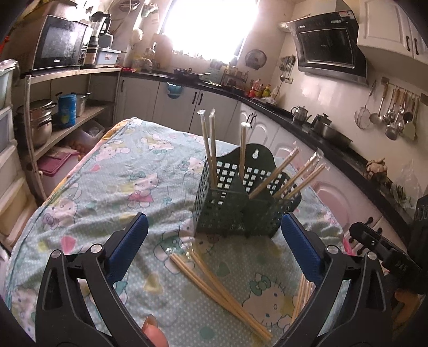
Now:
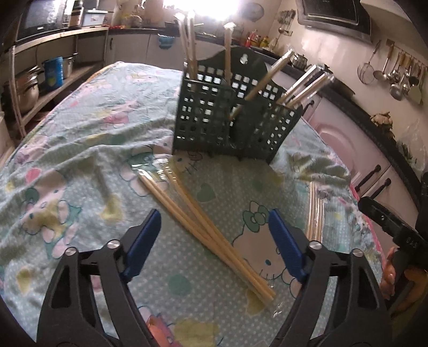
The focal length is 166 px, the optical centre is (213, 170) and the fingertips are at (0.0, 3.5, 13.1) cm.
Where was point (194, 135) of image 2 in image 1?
[212, 224]
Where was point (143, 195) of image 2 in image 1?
[176, 273]
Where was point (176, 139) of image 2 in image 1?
[198, 227]
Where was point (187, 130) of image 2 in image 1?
[207, 221]
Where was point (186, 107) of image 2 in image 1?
[208, 206]
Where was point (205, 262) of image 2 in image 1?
[224, 318]
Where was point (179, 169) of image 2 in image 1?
[201, 251]
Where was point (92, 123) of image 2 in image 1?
[119, 200]
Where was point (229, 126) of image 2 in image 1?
[241, 216]
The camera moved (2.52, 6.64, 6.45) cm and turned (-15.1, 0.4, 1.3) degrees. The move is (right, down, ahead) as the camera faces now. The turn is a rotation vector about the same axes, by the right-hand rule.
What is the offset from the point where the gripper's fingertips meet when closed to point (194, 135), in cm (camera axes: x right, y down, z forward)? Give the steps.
Same point in image 1: (212, 224)
Lens distortion: too large to triangulate
Estimated depth ≈ 22.4 cm
Right of the camera ≈ -2.7 cm
Down from the camera ≈ -4.8 cm
From the fingertips = (right, down, depth) − fingertips = (-2.7, -4.8, 22.4) − (0.0, 3.5, 13.1) = (-2.7, -8.3, 9.3) cm
Between the fingers? no
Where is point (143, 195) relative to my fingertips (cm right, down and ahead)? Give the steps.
Same point in image 1: (176, 273)
Lens distortion: large, but it has little effect on this depth
Without the rotation = (176, 273) rotated by (15.1, -0.4, -1.3) degrees = (181, 221)
Shift in x = 181 − 143 = 38 px
Pixels from centre = 181 − 213 = -32 px
Depth = (focal length × move right − pixels from centre × move ahead) / shift = (166 × 2.52 − (-32) × 6.45) / 38 = (418.32 − (-206.4)) / 38 = 624.72 / 38 = 16.4 cm
Right of the camera ≈ -7.5 cm
Down from the camera ≈ 2.7 cm
From the fingertips = (right, down, depth) − fingertips = (-7.5, 2.7, 16.4) − (0.0, 3.5, 13.1) = (-7.5, -0.8, 3.3) cm
Between the fingers? no
